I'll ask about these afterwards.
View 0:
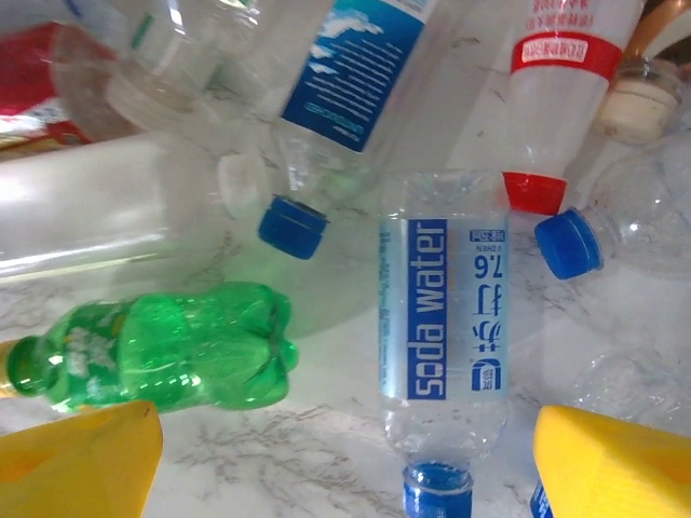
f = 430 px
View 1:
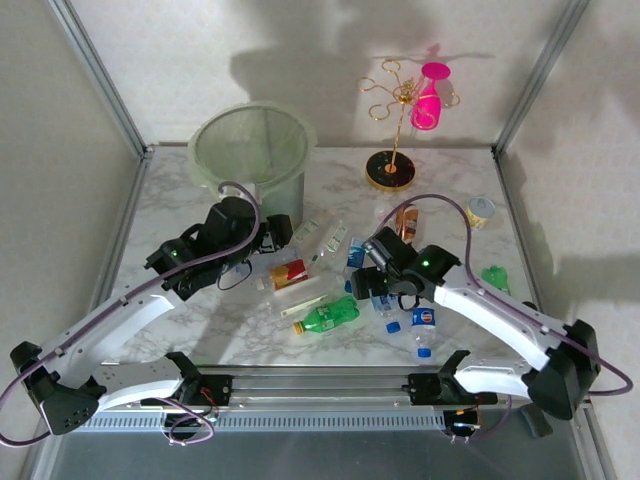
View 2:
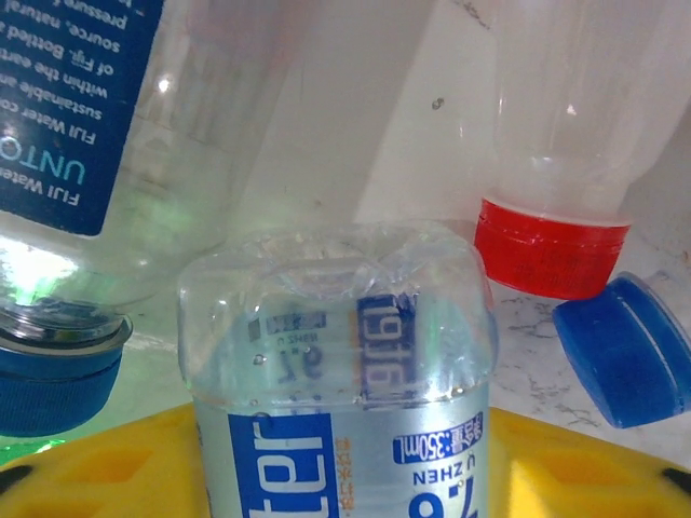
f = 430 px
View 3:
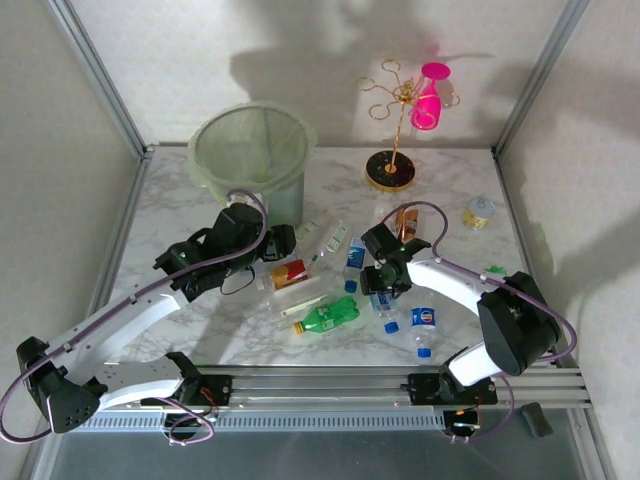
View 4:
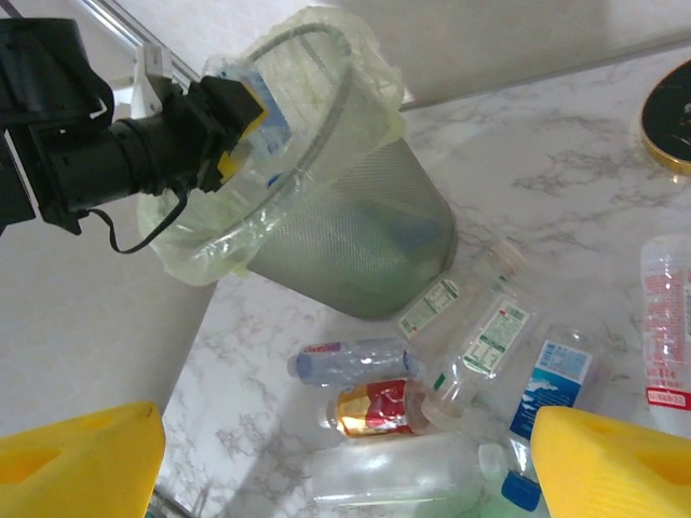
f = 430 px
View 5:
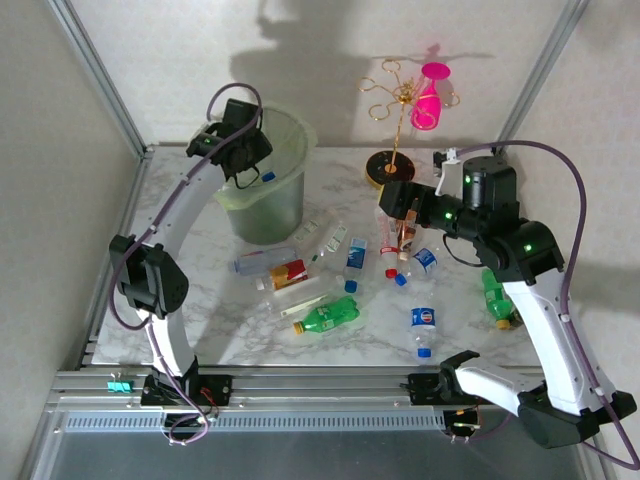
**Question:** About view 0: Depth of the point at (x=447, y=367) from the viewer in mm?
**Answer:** approx. 176 mm

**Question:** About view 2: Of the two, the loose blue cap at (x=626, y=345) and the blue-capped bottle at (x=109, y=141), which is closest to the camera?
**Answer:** the blue-capped bottle

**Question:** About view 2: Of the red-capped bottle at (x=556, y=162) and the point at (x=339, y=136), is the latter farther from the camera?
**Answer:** yes

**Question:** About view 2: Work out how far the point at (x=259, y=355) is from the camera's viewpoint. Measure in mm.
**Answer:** approx. 64 mm

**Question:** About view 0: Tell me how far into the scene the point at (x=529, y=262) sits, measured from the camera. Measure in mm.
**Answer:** approx. 225 mm

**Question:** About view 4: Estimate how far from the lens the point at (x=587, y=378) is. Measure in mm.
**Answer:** approx. 365 mm

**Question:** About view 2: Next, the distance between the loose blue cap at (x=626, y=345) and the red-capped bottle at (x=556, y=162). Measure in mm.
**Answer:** approx. 41 mm

